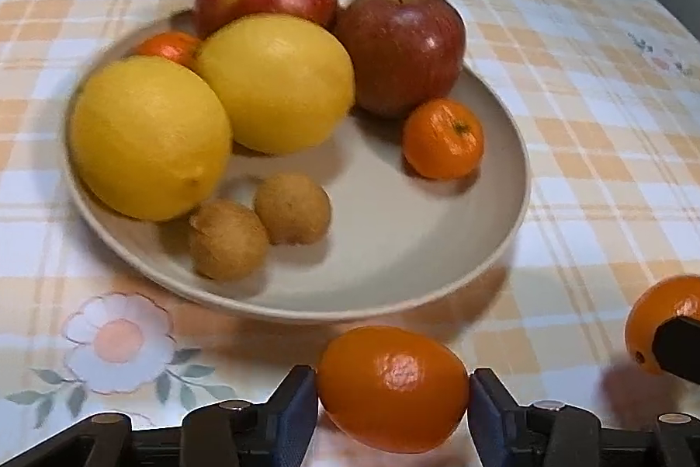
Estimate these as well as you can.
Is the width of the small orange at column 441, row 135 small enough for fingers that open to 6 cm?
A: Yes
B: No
A
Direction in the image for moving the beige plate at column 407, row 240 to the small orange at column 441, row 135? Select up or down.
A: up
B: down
A
